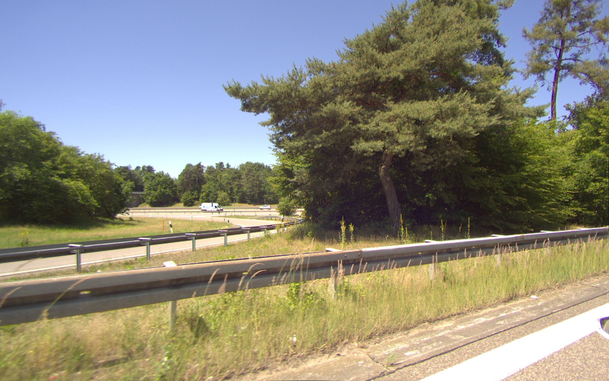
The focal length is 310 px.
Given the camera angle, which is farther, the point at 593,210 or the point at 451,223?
the point at 593,210

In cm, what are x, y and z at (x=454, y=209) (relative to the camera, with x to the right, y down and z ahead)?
(651, 69, 1381)

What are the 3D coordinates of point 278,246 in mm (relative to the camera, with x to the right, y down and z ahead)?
(-843, 1563, 9437)

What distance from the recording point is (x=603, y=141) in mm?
16630

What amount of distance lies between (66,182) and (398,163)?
33676 millimetres

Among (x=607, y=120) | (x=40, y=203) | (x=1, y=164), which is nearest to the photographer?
(x=607, y=120)

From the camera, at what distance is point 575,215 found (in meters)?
17.7

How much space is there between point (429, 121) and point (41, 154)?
4057 cm

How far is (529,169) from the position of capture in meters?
12.5

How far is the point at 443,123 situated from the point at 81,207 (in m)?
39.0

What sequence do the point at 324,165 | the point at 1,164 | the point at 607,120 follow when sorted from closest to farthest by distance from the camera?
the point at 324,165, the point at 607,120, the point at 1,164

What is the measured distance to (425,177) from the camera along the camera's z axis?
13.7m

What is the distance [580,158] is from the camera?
55.6 ft

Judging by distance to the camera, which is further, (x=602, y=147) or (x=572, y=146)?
(x=572, y=146)

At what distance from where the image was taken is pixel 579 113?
19274 mm

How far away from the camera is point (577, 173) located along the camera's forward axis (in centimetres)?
1650

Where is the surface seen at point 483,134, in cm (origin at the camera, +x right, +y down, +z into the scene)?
(830, -263, 1471)

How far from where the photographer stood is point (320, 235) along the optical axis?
39.6ft

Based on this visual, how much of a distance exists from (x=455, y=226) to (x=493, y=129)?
165 inches

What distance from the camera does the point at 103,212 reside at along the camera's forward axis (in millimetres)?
41508

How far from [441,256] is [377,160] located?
362 inches

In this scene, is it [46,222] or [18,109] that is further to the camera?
[46,222]

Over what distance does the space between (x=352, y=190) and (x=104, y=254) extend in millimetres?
10287
